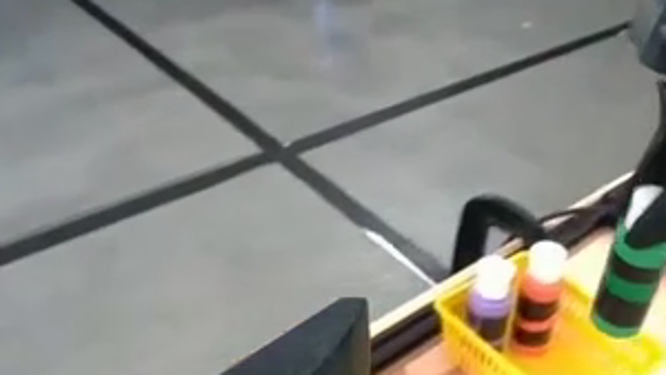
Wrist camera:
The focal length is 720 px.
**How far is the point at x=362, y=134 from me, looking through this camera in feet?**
8.4

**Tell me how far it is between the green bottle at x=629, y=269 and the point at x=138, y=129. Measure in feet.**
7.5

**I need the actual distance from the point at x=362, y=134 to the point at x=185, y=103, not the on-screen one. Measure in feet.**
2.1

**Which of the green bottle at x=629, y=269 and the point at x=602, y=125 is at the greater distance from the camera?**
point at x=602, y=125

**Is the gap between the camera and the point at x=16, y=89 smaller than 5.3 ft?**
no

